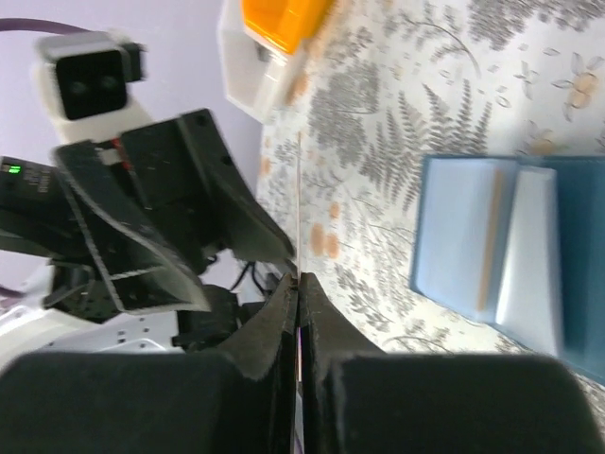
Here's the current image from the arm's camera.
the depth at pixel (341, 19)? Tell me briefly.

The camera is 43.0 centimetres from pixel (341, 19).

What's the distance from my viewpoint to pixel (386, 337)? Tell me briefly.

It's 35.7 centimetres away.

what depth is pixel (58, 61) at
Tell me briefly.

It's about 21.7 centimetres away.

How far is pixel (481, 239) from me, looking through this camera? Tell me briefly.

About 24.5 centimetres.

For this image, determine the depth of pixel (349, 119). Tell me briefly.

Approximately 41.4 centimetres.

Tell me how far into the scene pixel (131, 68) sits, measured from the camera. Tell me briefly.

That's 24.7 centimetres.

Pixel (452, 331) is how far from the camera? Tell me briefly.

28.4 centimetres or so.

